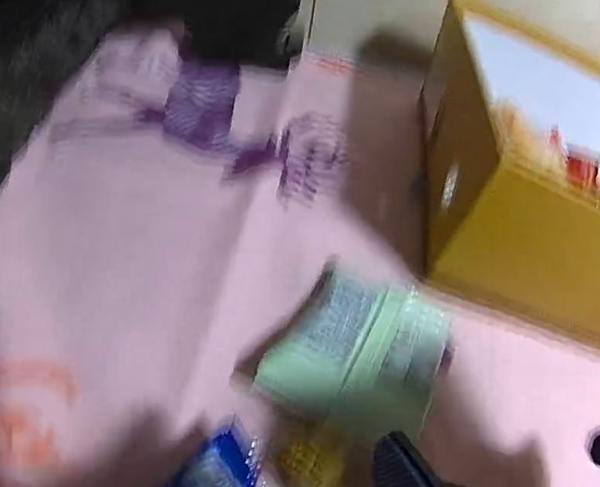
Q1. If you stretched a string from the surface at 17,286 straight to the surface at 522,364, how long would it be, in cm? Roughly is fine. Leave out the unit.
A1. 32

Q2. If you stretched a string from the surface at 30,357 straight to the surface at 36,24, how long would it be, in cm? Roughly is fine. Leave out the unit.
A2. 23

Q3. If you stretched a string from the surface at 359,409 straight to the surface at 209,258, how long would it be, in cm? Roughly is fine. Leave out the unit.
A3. 13

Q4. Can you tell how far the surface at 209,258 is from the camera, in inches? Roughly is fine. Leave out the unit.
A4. 11

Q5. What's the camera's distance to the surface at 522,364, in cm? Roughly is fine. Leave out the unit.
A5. 29

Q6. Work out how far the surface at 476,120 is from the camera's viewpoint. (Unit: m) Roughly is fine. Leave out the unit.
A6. 0.25

